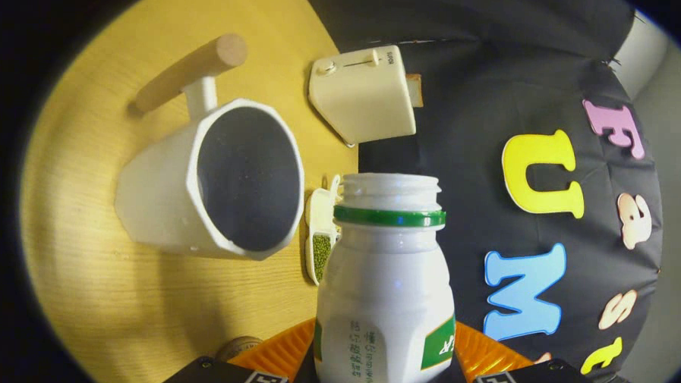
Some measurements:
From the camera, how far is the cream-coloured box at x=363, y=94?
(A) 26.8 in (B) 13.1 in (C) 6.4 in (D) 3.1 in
(B)
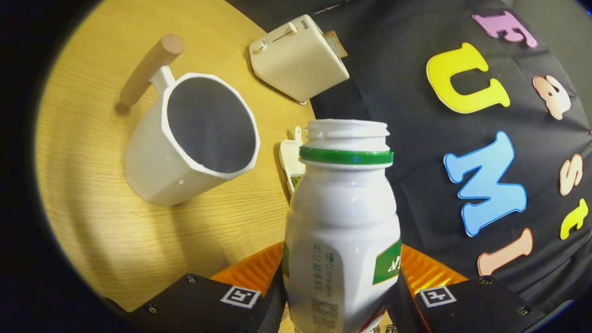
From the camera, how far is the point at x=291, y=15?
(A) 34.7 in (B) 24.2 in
(B)
